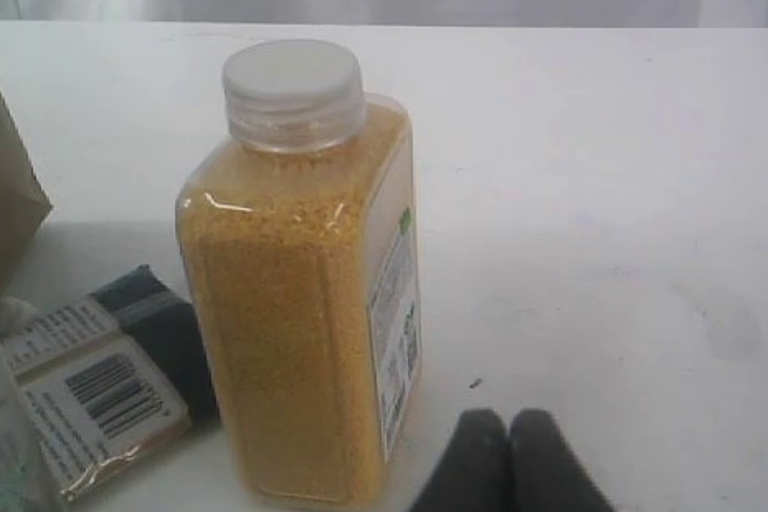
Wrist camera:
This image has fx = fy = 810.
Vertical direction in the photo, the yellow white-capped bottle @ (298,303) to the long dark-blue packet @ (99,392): down.
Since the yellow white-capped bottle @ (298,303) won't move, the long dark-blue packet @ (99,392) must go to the right in the image to meet it.
